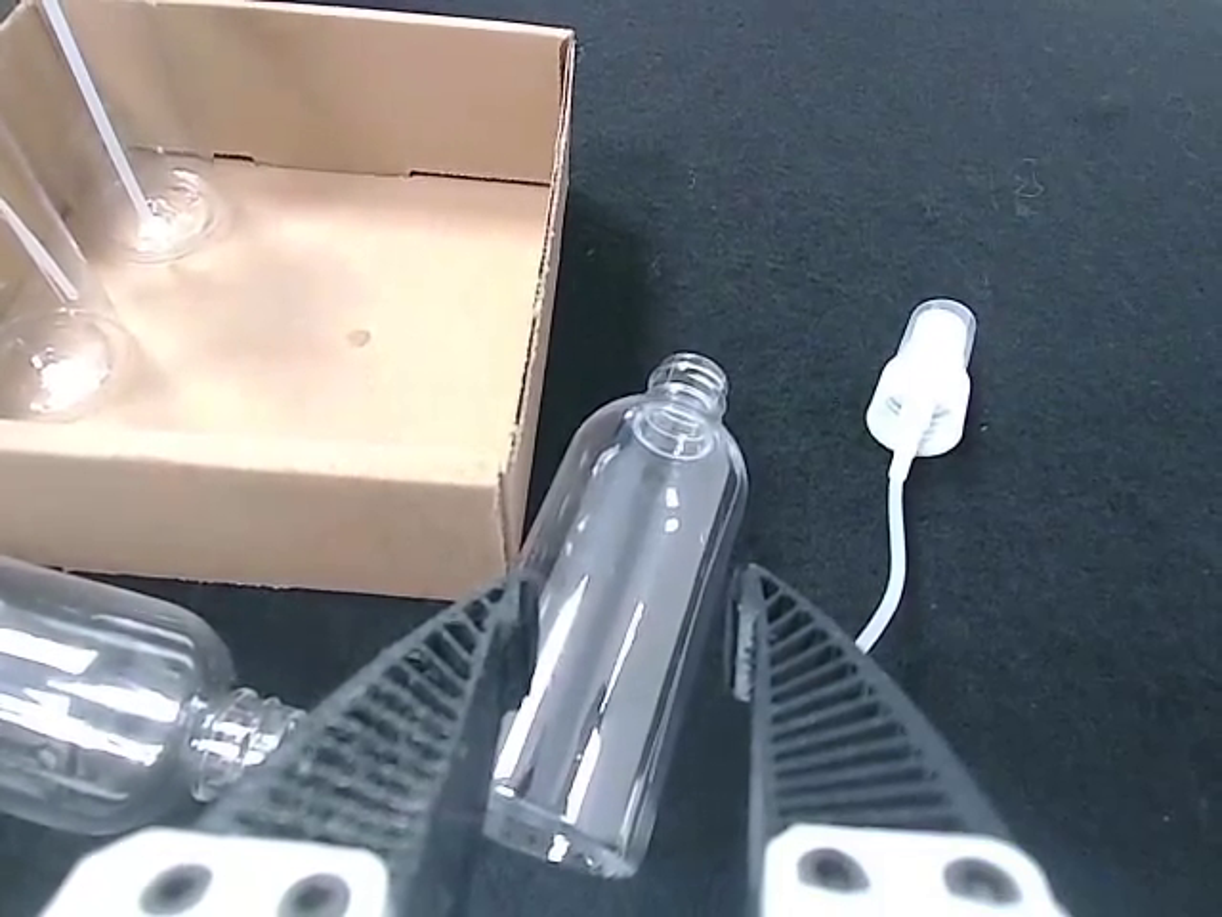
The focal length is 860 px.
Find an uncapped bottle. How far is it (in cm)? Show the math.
Pixel: (638, 480)
Opposite edges: (538, 859), (689, 353)
Apparent span = sqrt((689 - 538)^2 + (859 - 353)^2) = 528 px
Actual span: about 11.2 cm
Depth = focal length * actual span / apparent span = 860 * 11.2 / 528 = 18.2 cm
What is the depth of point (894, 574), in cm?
20.5
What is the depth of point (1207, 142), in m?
0.307
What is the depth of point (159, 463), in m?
0.150
